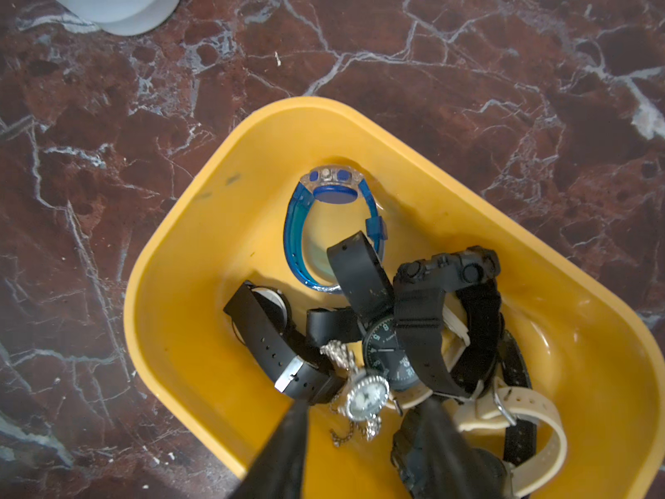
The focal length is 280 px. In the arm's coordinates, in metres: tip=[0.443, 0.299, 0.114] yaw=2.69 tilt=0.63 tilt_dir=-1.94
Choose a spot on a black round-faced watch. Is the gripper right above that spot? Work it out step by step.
Black round-faced watch: at (362, 279)
Going straight down, the gripper lands at: (370, 375)
Error right in the picture ≈ -0.004 m
Error up in the picture ≈ 0.045 m
Picture right, in the arm's axes = (cos(yaw), sin(yaw)) = (cos(2.69), sin(2.69)) = (-0.900, 0.436)
Picture up, in the arm's axes = (-sin(yaw), cos(yaw)) = (-0.436, -0.900)
Move = error right · picture right + error up · picture up = -0.004 · (-0.900, 0.436) + 0.045 · (-0.436, -0.900) = (-0.016, -0.042) m
Target = tip + move = (0.443, 0.299) + (-0.016, -0.042) = (0.427, 0.257) m
Length of the move = √((-0.016)² + (-0.042)²) = 0.045 m
Lined up (within 0.02 m)? 0.045 ≥ 0.02, so no
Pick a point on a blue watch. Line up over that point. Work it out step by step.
Blue watch: at (332, 184)
Going straight down, the gripper lands at: (370, 375)
Error right in the picture ≈ -0.024 m
Error up in the picture ≈ 0.100 m
Picture right, in the arm's axes = (cos(yaw), sin(yaw)) = (cos(2.69), sin(2.69)) = (-0.900, 0.436)
Picture up, in the arm's axes = (-sin(yaw), cos(yaw)) = (-0.436, -0.900)
Move = error right · picture right + error up · picture up = -0.024 · (-0.900, 0.436) + 0.100 · (-0.436, -0.900) = (-0.022, -0.100) m
Target = tip + move = (0.443, 0.299) + (-0.022, -0.100) = (0.421, 0.199) m
Length of the move = √((-0.022)² + (-0.100)²) = 0.102 m
Lined up before moving (within 0.02 m)? 0.102 ≥ 0.02, so no
